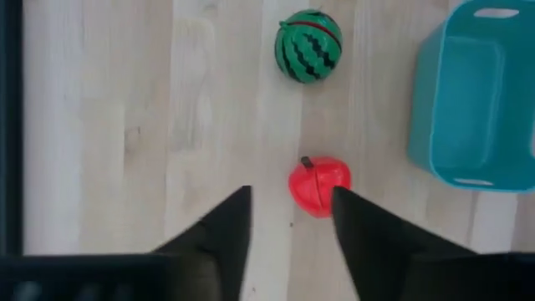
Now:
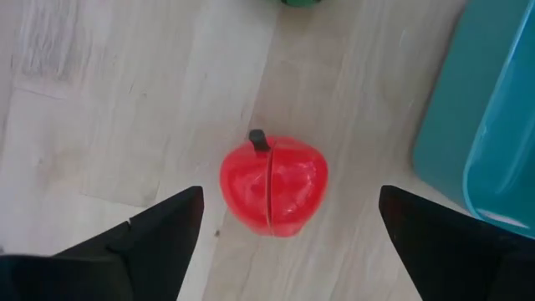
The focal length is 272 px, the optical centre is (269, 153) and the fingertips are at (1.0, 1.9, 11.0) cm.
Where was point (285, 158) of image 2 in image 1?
[323, 169]
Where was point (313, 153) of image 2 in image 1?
[339, 163]
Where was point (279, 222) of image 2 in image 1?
[327, 205]
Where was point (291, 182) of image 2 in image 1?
[329, 182]
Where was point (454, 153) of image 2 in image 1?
[424, 148]
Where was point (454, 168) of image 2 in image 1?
[424, 157]
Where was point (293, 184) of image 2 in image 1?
[331, 183]
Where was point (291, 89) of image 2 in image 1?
[320, 127]
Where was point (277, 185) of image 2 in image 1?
[322, 185]
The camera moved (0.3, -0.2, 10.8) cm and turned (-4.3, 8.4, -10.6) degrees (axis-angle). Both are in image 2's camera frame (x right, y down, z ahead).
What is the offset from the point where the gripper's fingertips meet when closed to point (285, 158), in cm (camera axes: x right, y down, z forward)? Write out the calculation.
In image 1: (323, 169)
Lens distortion: small
With the camera's turn undone = (323, 169) rotated by (4.3, -8.4, 10.6) degrees = (281, 154)
Shift in x = 281 - 285 = -4 px, too small to triangulate
Estimated depth ≈ 13.6 cm
Right of the camera = (x - centre x) × depth / focal length = (285 - 269) × 13.6 / 272 = 0.8 cm
Down from the camera = (y - centre y) × depth / focal length = (158 - 153) × 13.6 / 272 = 0.2 cm
Offset = (right, down, depth) - fingertips = (0.8, 0.2, 13.6) - (1.0, 1.9, 11.0) = (-0.2, -1.7, 2.6) cm
Between the fingers? no
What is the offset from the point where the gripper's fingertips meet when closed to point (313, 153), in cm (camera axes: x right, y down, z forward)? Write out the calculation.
In image 1: (339, 163)
Lens distortion: small
With the camera's turn undone = (339, 163) rotated by (4.3, -8.4, 10.6) degrees = (297, 151)
Shift in x = 297 - 313 = -16 px
Pixels from centre = 297 - 269 = 28 px
Depth = (focal length × move right - pixels from centre × move ahead) / shift = (272 × 0.3 - 28 × 10.8) / (-16) = (81.6 - 302.4) / (-16) = -220.8 / (-16) = 13.8 cm
Right of the camera = (x - centre x) × depth / focal length = (313 - 269) × 13.8 / 272 = 2.2 cm
Down from the camera = (y - centre y) × depth / focal length = (153 - 153) × 13.8 / 272 = 0.0 cm
Offset = (right, down, depth) - fingertips = (2.2, 0.0, 13.8) - (1.0, 1.9, 11.0) = (1.2, -1.9, 2.8) cm
Between the fingers? no
